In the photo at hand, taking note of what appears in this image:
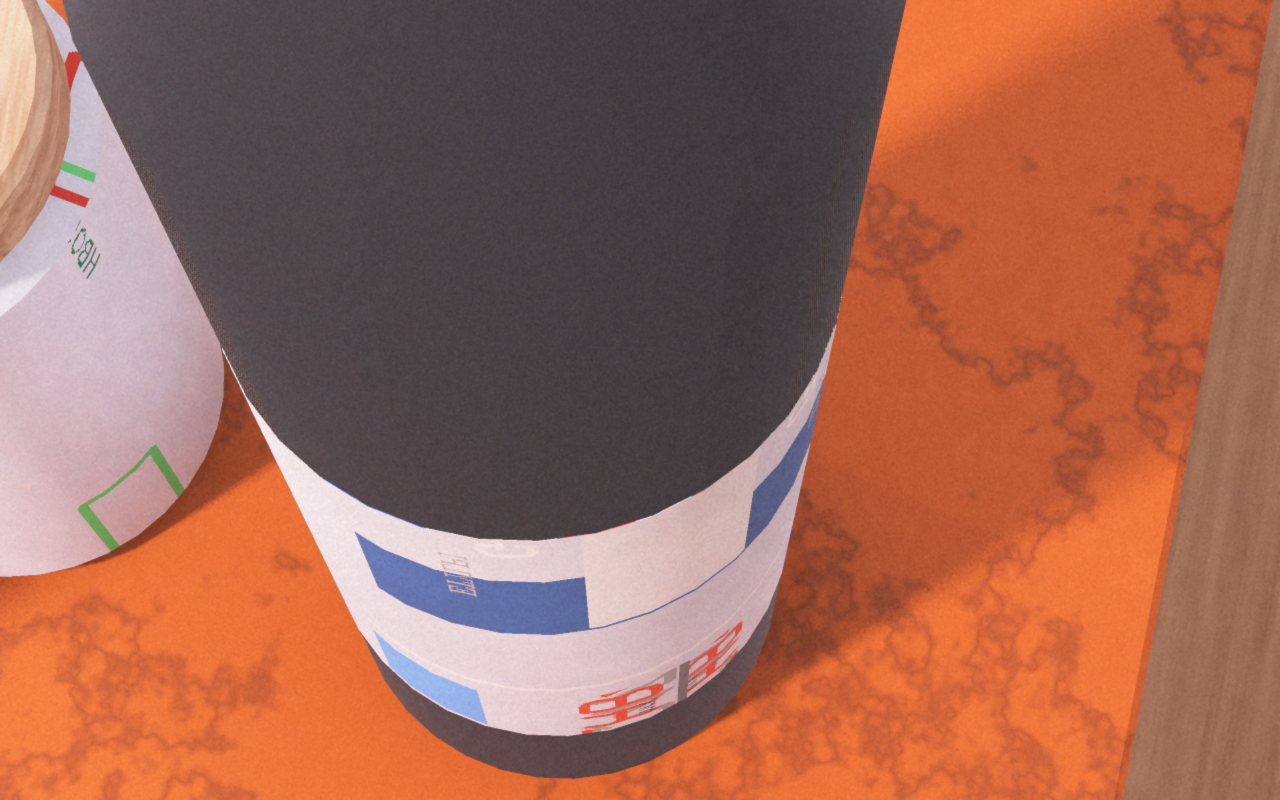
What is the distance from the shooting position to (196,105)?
186 mm

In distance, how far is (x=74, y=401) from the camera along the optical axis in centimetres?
35.8

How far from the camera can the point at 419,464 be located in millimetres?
238

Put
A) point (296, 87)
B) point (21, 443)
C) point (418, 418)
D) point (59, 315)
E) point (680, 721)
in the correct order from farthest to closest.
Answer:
1. point (680, 721)
2. point (21, 443)
3. point (59, 315)
4. point (418, 418)
5. point (296, 87)

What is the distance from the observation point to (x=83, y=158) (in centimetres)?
32.9

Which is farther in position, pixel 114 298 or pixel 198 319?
pixel 198 319

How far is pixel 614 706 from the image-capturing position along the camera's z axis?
0.352m

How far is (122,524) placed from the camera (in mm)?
409

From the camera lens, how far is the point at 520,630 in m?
0.301

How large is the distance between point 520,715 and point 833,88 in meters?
0.186

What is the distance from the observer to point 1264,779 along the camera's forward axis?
1.063 metres

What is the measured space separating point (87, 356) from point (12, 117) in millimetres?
54

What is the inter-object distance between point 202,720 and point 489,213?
252 millimetres

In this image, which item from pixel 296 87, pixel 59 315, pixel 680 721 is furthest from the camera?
pixel 680 721

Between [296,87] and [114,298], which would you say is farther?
[114,298]

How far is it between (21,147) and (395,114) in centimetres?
15.2

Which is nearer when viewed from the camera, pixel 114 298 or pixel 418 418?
pixel 418 418

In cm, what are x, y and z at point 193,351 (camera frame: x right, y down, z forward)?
(-8.9, -1.0, 40.1)

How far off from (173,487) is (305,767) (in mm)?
64

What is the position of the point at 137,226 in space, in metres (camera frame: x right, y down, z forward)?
(-0.089, -0.031, 0.356)

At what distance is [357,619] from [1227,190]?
0.224m

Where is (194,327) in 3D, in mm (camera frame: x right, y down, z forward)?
(-89, -14, 402)

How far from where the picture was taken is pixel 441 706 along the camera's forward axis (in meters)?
0.369
